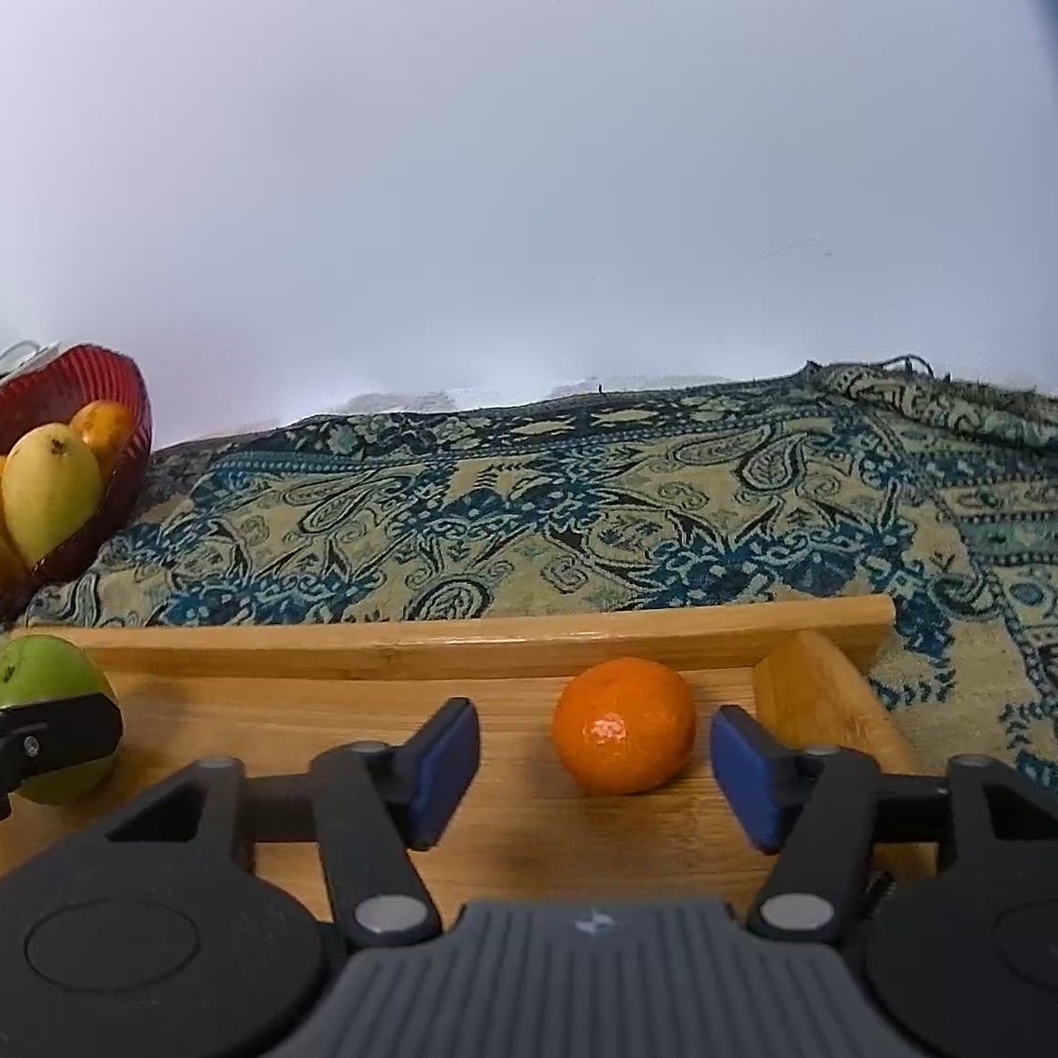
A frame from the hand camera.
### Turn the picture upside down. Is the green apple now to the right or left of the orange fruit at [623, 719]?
right

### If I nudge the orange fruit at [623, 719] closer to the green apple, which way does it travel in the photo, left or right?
left

